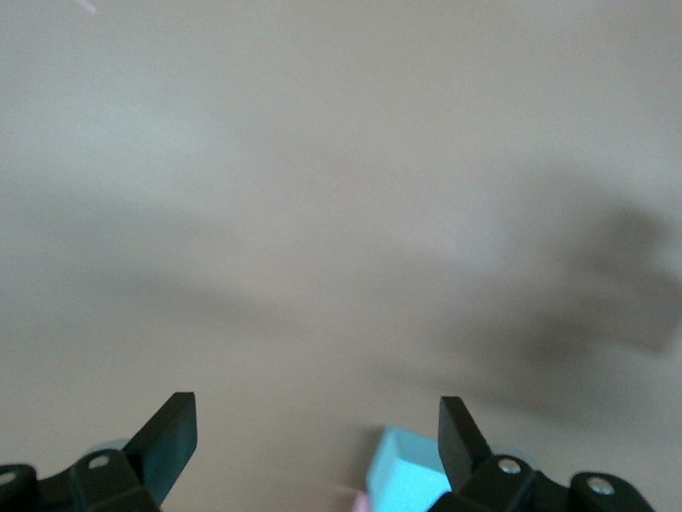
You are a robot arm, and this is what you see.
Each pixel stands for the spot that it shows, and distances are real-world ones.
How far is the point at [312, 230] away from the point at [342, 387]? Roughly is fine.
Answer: 15 cm
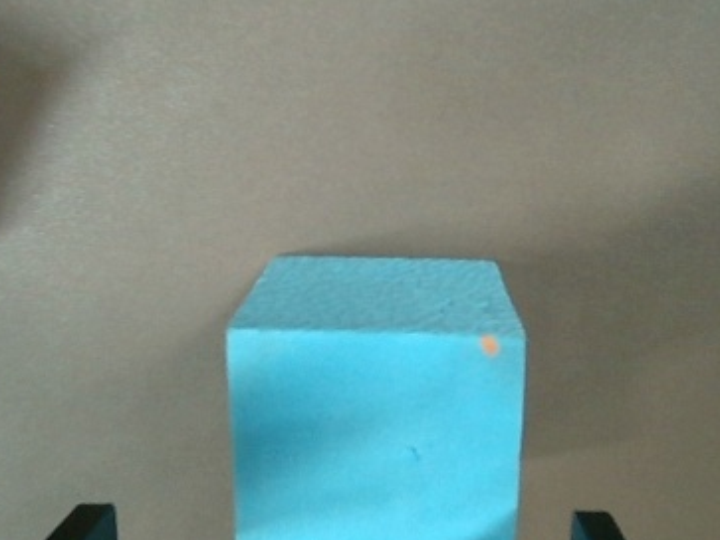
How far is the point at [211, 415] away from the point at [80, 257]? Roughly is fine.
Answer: 6 cm
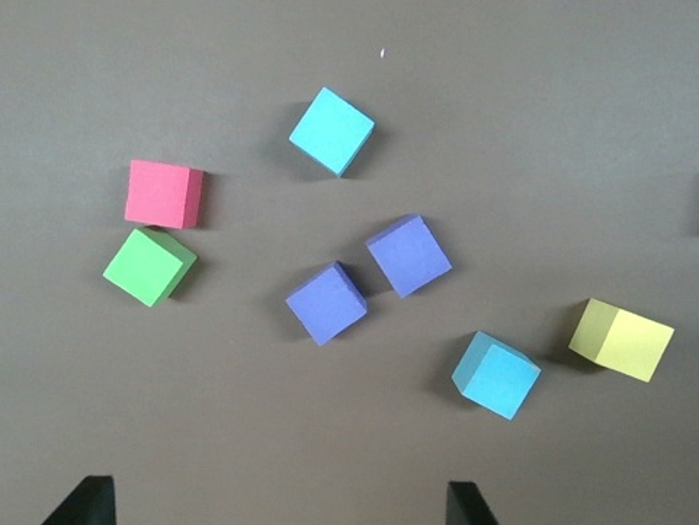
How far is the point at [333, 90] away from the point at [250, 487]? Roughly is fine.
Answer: 46 cm
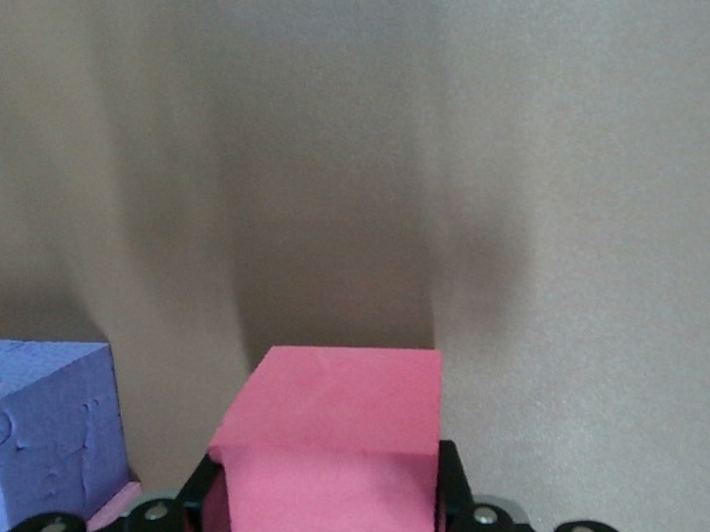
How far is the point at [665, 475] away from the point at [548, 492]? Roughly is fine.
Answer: 4 cm
